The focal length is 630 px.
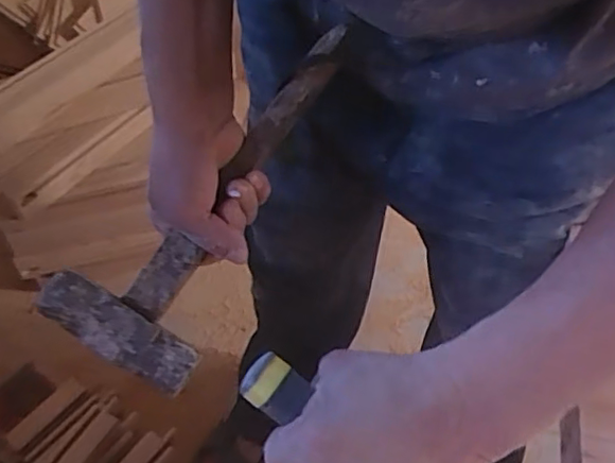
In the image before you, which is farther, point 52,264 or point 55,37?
point 55,37

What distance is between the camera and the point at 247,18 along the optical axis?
1.939 ft

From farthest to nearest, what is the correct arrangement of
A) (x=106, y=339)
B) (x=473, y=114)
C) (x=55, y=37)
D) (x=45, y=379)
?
(x=55, y=37)
(x=45, y=379)
(x=473, y=114)
(x=106, y=339)

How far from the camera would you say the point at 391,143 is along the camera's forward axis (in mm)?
592

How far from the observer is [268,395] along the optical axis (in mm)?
347

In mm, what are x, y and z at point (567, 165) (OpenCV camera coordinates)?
(216, -55, 520)

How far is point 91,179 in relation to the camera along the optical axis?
3.502 ft

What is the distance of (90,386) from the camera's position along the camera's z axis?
1031 millimetres

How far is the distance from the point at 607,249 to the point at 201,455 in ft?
2.92

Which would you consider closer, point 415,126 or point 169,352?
point 169,352

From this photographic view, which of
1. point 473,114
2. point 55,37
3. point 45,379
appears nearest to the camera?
point 473,114

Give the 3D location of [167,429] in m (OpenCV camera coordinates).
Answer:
(-0.215, 0.303, 0.958)

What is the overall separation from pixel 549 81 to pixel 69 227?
94.5cm

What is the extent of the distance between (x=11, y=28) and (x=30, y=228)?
3.006 ft

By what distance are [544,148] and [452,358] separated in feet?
0.90

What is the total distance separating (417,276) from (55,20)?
97.0 cm

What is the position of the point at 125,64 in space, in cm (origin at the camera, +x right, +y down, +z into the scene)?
(-32.8, -30.2, 112.9)

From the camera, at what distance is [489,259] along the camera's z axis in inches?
23.72

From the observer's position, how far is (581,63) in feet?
1.51

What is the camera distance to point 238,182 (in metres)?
0.48

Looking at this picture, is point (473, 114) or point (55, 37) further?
point (55, 37)

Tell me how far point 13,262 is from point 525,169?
934mm

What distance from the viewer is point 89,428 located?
3.026ft
